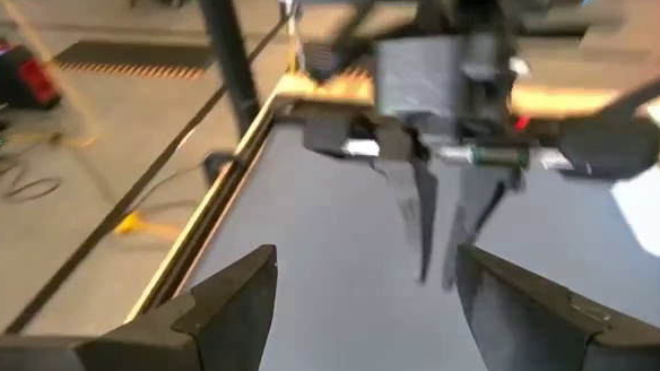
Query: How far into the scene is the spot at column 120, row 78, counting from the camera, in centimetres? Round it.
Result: 299
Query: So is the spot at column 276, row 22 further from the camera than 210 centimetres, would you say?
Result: Yep
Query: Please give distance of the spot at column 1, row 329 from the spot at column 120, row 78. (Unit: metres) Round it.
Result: 2.14
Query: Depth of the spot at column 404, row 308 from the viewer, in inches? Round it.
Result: 17
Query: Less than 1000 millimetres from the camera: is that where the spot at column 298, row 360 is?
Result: Yep
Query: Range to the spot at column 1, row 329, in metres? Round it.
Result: 1.47
